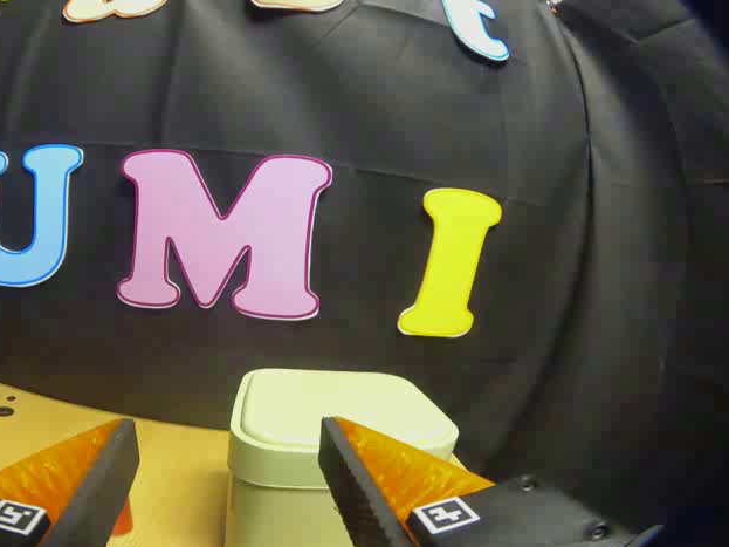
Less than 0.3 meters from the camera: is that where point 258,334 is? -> No
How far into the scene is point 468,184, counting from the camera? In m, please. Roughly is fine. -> ~0.64 meters
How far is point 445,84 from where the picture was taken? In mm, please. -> ~609 millimeters
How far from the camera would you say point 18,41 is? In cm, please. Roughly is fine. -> ~35 centimeters
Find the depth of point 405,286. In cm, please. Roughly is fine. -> ~65 centimeters
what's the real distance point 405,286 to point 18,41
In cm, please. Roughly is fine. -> ~92 centimeters
